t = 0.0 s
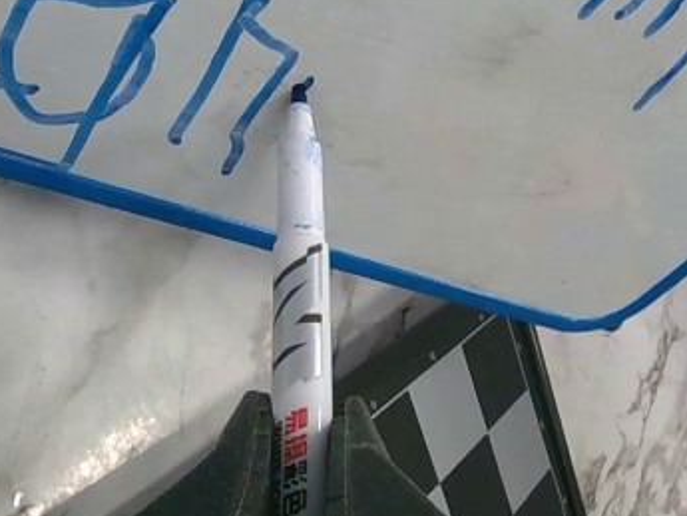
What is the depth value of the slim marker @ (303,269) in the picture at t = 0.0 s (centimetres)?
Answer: 13.4 cm
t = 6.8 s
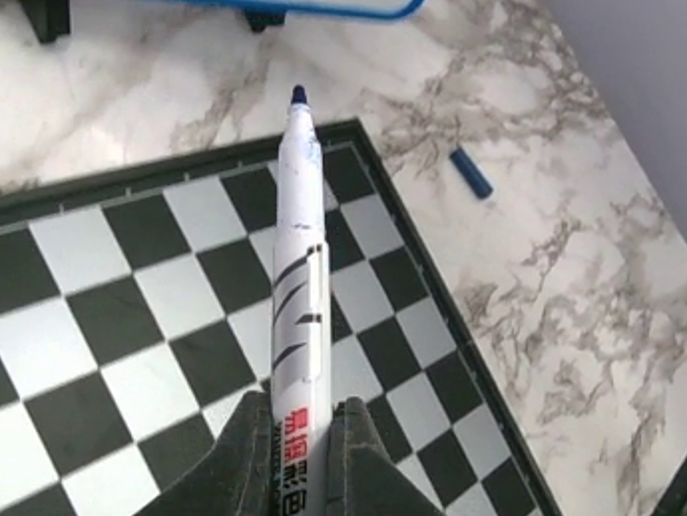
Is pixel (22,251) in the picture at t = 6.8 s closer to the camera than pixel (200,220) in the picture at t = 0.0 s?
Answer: No
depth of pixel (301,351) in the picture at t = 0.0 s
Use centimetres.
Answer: 12.7 cm
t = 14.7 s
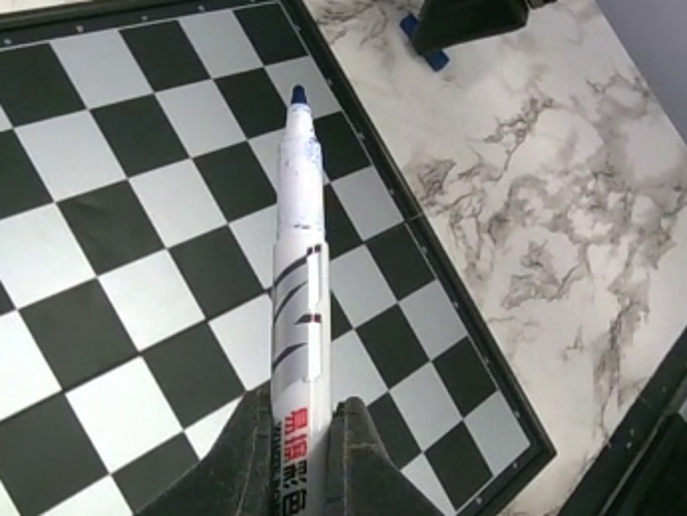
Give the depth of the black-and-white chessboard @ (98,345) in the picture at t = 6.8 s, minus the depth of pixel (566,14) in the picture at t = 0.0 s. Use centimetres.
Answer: 19.0 cm
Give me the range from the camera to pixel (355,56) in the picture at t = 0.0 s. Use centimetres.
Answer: 14.4 cm
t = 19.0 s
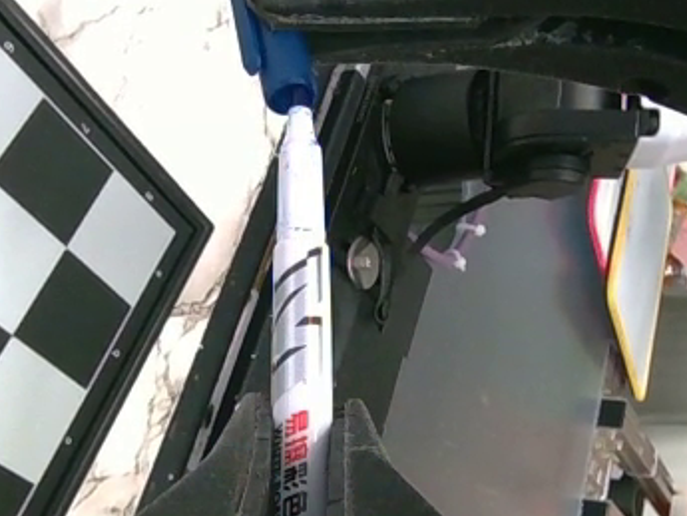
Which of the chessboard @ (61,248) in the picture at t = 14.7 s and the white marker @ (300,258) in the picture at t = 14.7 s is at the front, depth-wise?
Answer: The white marker
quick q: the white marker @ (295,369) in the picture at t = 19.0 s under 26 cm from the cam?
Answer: Yes
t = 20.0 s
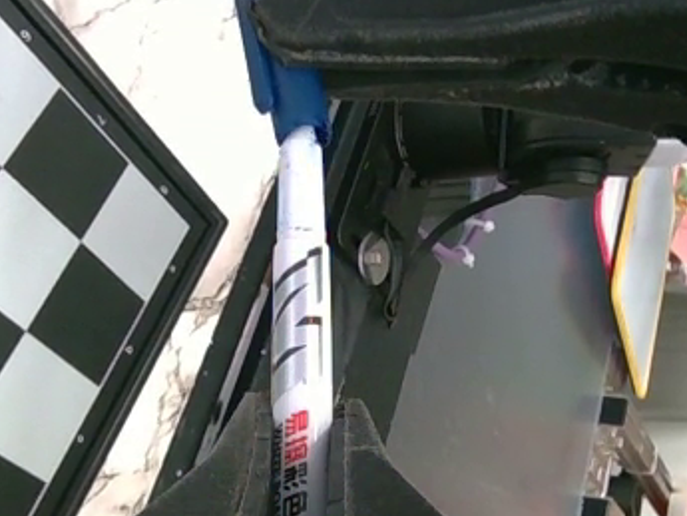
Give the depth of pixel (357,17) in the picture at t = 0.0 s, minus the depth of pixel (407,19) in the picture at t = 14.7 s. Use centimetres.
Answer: -39.7 cm
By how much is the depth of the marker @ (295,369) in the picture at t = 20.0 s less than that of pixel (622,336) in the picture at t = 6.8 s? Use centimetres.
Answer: 50.4 cm
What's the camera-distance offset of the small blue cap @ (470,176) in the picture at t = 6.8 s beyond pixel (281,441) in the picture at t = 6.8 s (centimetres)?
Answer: 46.5 cm
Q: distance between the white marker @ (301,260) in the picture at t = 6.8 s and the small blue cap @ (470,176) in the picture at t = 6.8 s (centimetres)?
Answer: 45.9 cm
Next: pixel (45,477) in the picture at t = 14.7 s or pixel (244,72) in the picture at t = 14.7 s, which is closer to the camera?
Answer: Pixel (45,477) in the picture at t = 14.7 s
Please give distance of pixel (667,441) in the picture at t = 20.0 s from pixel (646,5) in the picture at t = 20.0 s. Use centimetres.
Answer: 234.3 cm
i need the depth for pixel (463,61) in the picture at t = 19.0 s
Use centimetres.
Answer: 16.3 cm
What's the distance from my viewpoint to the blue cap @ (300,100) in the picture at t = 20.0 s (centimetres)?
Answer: 15.0 cm
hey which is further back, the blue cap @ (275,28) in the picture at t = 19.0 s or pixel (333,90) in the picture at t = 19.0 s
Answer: Pixel (333,90) in the picture at t = 19.0 s
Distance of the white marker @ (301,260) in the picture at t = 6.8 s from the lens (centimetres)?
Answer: 13.4 cm
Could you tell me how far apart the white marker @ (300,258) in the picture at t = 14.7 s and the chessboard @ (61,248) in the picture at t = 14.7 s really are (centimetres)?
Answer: 21.3 cm
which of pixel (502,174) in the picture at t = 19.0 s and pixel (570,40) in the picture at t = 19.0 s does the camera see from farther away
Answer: Pixel (502,174) in the picture at t = 19.0 s
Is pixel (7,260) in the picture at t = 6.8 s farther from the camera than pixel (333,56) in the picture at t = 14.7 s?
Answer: No
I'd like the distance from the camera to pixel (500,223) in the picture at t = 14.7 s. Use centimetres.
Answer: 52.1 cm
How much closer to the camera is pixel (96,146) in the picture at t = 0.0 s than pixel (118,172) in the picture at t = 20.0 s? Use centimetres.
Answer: 12.7 cm
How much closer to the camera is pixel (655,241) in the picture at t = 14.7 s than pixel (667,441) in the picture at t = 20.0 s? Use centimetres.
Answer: 158.5 cm
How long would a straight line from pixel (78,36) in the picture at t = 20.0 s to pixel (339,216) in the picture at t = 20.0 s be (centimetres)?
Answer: 16.5 cm
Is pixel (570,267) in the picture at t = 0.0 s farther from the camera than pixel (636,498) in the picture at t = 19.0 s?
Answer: No
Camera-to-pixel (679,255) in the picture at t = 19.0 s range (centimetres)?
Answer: 237.4 cm
